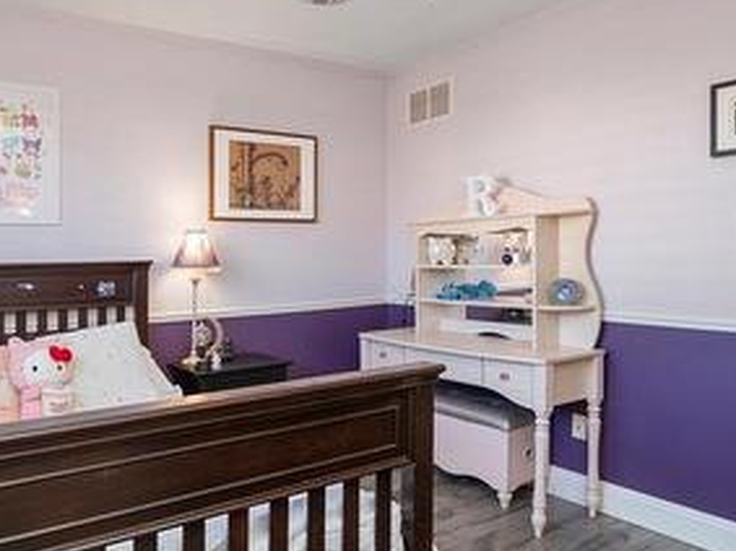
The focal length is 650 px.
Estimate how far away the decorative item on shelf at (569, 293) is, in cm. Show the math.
Edges: (547, 292), (586, 292)
Actual size: about 18.2 cm
Size in pixels = 586 - 547 = 39 px
Depth = focal length * actual size / size in pixels = 650 * 18.2 / 39 = 303.3 cm
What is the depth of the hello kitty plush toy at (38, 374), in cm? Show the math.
Edges: (42, 339), (42, 417)
Actual size: about 29.6 cm
Size in pixels = 417 - 339 = 78 px
Depth = focal length * actual size / size in pixels = 650 * 29.6 / 78 = 246.7 cm
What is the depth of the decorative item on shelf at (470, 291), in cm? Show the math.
Edges: (436, 293), (498, 291)
Actual size: about 32.9 cm
Size in pixels = sqrt((498 - 436)^2 + (293 - 291)^2) = 62 px
Depth = focal length * actual size / size in pixels = 650 * 32.9 / 62 = 344.9 cm
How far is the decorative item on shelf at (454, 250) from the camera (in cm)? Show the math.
Edges: (423, 250), (477, 250)
Actual size: about 29.5 cm
Size in pixels = 477 - 423 = 54 px
Depth = focal length * actual size / size in pixels = 650 * 29.5 / 54 = 355.1 cm
